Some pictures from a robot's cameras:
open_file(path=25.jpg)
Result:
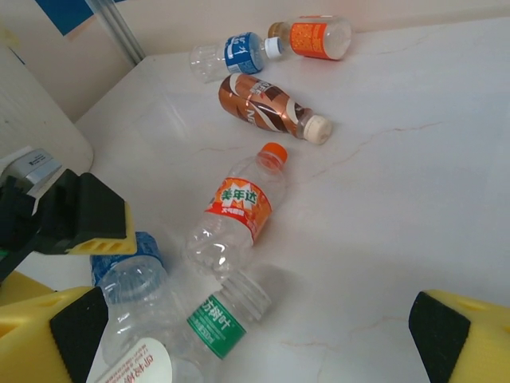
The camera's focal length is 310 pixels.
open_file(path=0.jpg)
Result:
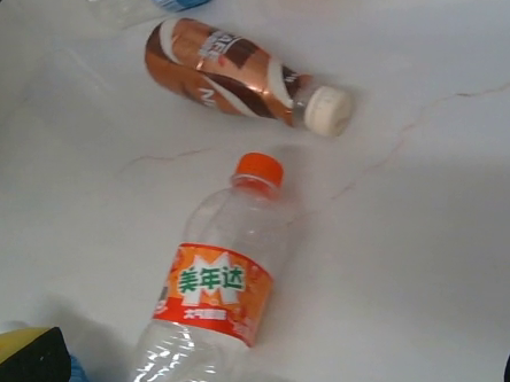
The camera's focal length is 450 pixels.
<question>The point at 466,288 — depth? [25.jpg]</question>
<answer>That's 0.227 metres.</answer>
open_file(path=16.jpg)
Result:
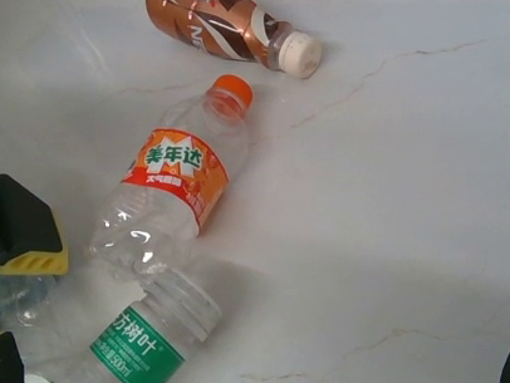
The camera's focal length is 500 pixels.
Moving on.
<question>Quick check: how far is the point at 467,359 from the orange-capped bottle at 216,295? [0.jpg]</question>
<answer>approx 0.126 metres</answer>
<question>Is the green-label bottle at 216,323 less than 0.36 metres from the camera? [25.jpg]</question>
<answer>yes</answer>
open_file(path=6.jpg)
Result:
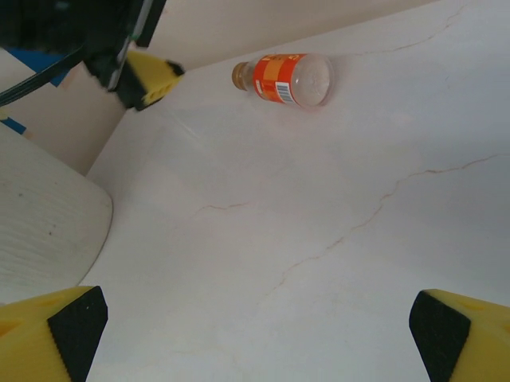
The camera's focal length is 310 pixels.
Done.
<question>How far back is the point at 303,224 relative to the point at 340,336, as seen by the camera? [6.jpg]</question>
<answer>Around 0.069 metres, I think.</answer>
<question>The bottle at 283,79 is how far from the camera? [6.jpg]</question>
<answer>That's 0.350 metres.</answer>
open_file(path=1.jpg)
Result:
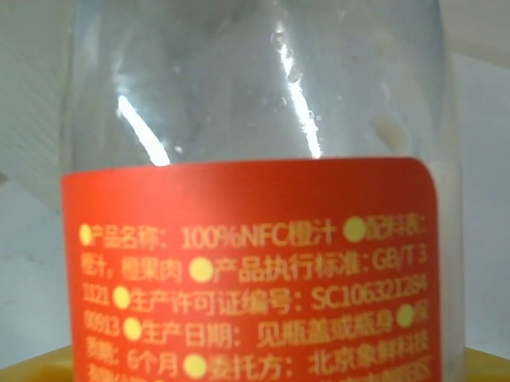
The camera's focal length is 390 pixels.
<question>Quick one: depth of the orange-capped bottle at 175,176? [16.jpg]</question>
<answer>About 0.281 metres from the camera.</answer>
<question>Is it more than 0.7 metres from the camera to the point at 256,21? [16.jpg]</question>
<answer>no</answer>
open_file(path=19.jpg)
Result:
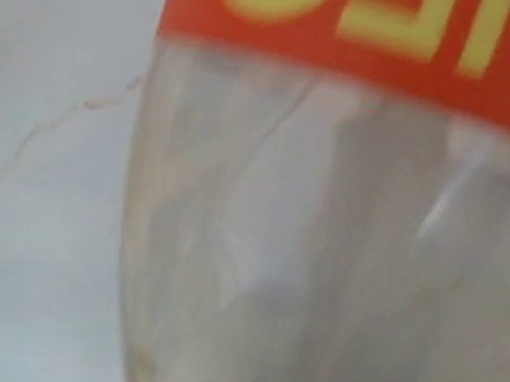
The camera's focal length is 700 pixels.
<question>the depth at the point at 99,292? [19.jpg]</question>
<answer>The point at 99,292 sits about 0.146 metres away.</answer>
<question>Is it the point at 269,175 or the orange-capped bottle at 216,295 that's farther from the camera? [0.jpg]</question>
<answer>Looks like the point at 269,175.</answer>
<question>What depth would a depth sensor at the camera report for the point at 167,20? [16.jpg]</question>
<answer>It's 0.415 metres away.</answer>
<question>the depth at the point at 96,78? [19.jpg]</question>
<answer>Close to 0.156 metres.</answer>
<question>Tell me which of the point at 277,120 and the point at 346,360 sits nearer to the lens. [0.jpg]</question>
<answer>I'd say the point at 346,360.</answer>
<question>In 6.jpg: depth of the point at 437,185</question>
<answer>It's about 0.252 metres away.</answer>
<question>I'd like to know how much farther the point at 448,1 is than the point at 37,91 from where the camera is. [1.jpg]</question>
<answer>Roughly 0.130 metres.</answer>
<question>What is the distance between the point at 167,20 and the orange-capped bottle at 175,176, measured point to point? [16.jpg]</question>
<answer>Straight line: 0.193 metres.</answer>
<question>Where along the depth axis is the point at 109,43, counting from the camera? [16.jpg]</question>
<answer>The point at 109,43 sits about 0.507 metres away.</answer>
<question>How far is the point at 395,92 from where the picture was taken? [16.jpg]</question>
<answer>0.341 metres or so.</answer>
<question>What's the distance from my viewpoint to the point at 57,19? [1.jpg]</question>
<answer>That's 0.325 metres.</answer>
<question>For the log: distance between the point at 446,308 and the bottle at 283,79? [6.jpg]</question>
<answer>About 0.312 metres, straight-line.</answer>
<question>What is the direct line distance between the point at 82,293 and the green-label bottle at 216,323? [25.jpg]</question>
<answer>They're about 0.160 metres apart.</answer>
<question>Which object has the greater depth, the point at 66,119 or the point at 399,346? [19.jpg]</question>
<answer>The point at 66,119, I'd say.</answer>
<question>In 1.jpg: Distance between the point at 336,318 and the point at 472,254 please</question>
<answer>Around 0.337 metres, point to point.</answer>
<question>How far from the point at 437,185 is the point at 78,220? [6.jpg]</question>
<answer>They're about 0.459 metres apart.</answer>
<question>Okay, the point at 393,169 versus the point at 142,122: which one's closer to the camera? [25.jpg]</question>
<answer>The point at 393,169, it seems.</answer>
